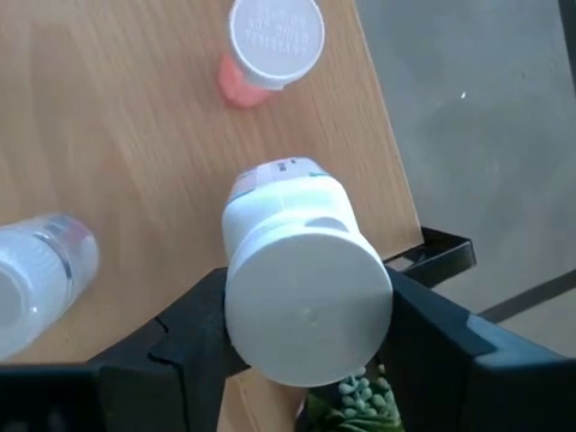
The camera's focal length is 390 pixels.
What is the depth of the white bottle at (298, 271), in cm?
8.5
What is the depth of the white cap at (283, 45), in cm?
10.6
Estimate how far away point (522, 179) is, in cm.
133.3
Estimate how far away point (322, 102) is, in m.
0.170
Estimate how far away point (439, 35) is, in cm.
120.9
